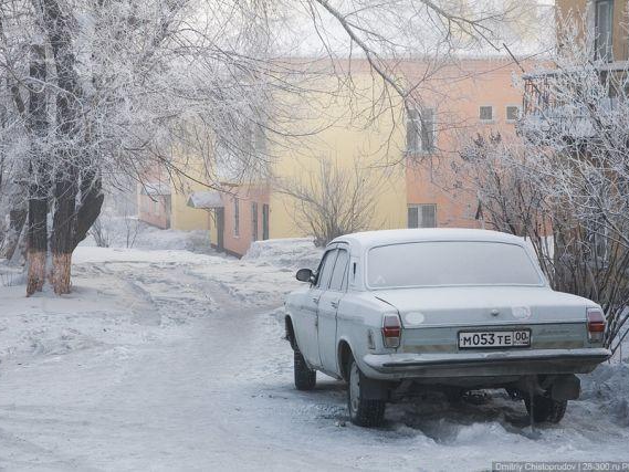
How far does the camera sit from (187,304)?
20.2 m

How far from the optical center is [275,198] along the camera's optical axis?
4014 centimetres

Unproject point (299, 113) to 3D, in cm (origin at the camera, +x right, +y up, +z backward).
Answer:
(-29, 231, -2133)

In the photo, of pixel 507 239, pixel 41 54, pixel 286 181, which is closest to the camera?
pixel 507 239

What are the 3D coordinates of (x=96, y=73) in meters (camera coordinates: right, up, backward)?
(-3.17, 2.37, -16.55)

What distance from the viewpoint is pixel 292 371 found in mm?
12456

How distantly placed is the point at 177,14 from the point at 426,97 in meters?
11.2

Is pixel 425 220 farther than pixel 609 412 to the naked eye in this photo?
Yes

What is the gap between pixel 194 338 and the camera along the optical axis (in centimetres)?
1610

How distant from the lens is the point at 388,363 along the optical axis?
7.85 meters

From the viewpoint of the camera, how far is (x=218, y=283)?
81.9ft

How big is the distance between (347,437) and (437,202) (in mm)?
31232

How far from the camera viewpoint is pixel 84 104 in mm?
16833

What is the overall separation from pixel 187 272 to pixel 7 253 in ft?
26.4

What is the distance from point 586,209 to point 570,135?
79 centimetres

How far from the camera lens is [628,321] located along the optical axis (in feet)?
52.2

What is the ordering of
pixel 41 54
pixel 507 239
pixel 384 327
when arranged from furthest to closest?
pixel 41 54 → pixel 507 239 → pixel 384 327

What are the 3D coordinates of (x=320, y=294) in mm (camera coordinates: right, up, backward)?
(49, -517, -10000)

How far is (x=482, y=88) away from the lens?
128 feet

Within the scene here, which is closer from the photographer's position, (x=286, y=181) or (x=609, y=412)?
(x=609, y=412)

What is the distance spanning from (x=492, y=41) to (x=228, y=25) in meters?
5.14

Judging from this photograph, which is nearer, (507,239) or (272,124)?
(507,239)

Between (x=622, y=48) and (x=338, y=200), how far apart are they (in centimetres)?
1709
